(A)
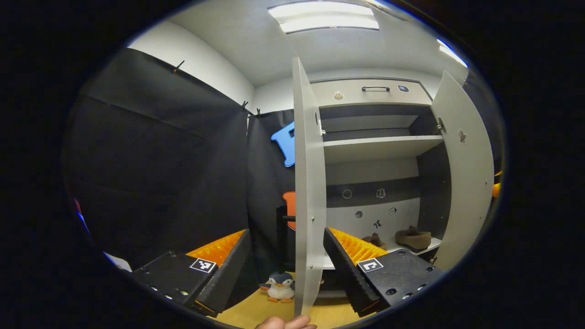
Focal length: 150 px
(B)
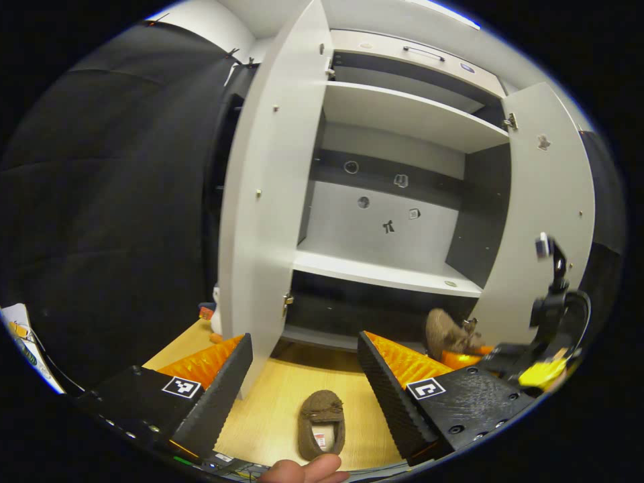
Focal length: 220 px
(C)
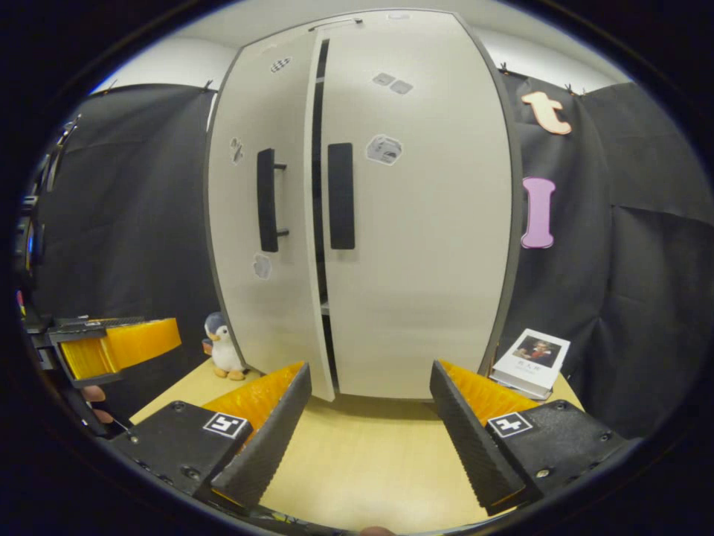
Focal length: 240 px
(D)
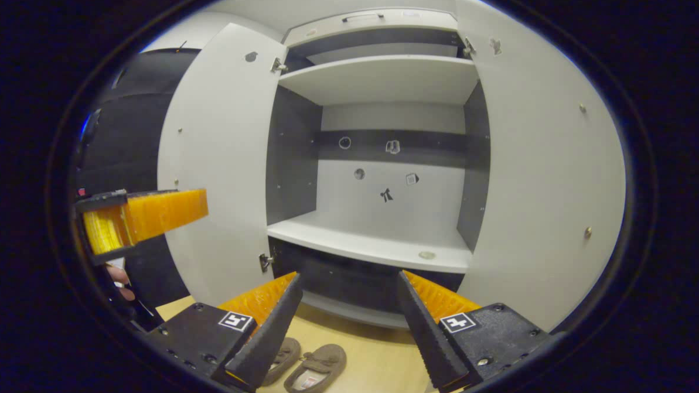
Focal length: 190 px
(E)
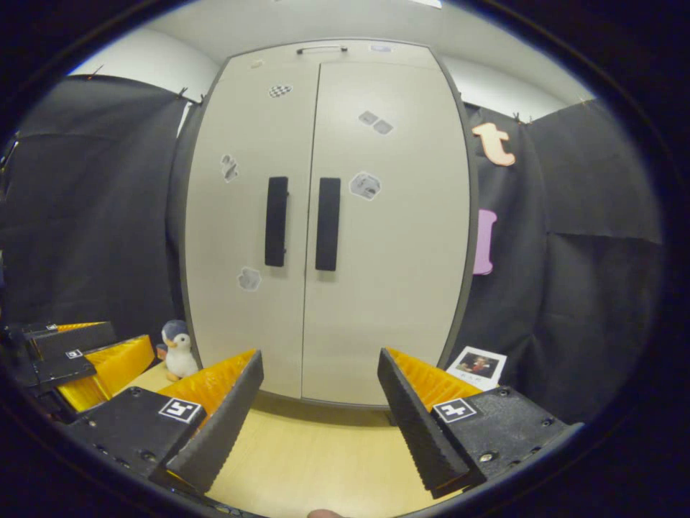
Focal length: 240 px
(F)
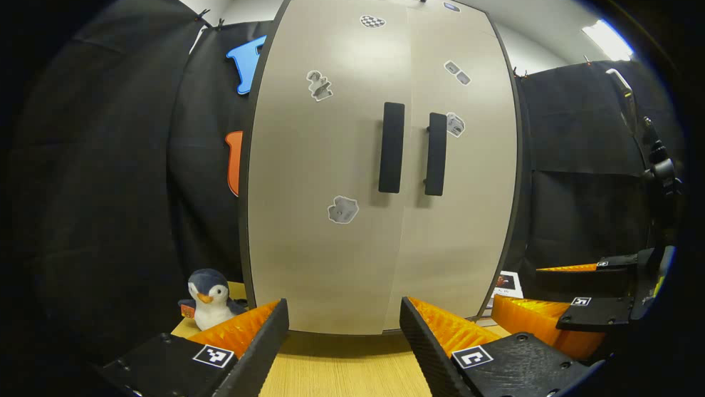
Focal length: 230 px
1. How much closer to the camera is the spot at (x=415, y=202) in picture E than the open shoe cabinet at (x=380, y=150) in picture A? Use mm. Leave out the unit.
155
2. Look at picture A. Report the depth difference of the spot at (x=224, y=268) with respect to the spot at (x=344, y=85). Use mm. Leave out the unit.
-391
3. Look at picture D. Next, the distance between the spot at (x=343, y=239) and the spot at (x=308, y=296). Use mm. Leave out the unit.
216
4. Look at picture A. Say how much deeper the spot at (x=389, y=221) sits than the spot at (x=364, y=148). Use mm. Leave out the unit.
82
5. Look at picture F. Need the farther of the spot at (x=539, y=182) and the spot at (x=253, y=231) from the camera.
spot at (x=539, y=182)
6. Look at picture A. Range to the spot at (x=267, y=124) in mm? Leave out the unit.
1112
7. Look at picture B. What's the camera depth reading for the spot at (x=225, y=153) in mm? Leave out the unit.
806
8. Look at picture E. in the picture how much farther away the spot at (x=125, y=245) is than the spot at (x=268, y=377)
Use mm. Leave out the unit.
235
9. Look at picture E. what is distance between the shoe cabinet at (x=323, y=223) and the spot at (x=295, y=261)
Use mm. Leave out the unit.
80
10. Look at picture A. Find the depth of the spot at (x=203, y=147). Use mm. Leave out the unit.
666
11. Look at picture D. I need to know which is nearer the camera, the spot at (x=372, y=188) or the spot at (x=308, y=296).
spot at (x=308, y=296)
